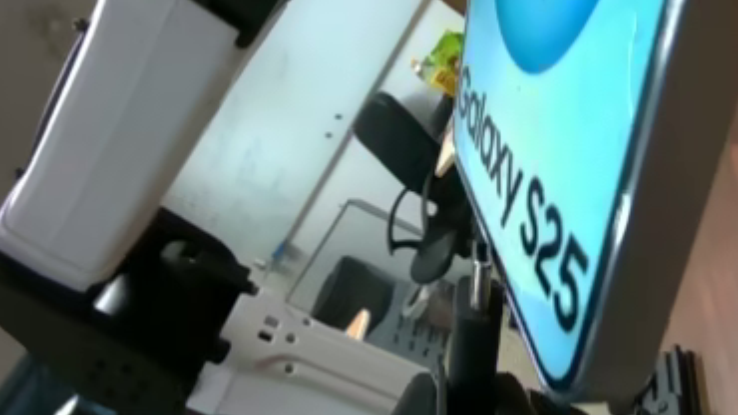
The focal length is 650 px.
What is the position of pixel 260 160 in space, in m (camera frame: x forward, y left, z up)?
(3.211, 0.507, 0.230)

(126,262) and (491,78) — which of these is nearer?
(491,78)

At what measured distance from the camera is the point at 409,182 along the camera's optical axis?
2.77 m

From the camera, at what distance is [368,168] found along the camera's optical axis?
10.324ft

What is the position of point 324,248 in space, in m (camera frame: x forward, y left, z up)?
(3.499, 0.221, -0.210)

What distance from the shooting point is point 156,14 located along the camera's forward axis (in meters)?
0.25

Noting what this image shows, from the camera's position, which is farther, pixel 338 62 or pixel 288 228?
pixel 288 228

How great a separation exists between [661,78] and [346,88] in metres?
2.88

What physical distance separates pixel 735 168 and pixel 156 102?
1.706 ft

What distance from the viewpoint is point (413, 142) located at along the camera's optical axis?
268.1cm

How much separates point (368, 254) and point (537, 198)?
3.44 metres

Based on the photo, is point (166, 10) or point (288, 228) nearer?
point (166, 10)

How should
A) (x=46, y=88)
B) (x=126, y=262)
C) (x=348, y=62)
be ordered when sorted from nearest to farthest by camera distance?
(x=126, y=262) → (x=348, y=62) → (x=46, y=88)

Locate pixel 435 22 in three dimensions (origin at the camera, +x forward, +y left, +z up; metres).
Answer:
(2.608, -0.276, 0.758)

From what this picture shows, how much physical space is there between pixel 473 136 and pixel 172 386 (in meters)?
0.31

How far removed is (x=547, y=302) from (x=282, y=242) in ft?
11.50

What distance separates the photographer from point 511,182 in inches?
2.87

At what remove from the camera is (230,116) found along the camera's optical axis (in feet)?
10.10

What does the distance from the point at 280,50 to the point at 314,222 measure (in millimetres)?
960

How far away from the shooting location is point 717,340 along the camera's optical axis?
1.647 feet

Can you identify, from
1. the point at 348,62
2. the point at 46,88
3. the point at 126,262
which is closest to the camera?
the point at 126,262

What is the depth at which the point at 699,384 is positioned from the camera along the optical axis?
501 mm

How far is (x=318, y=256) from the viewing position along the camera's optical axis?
354.2 centimetres
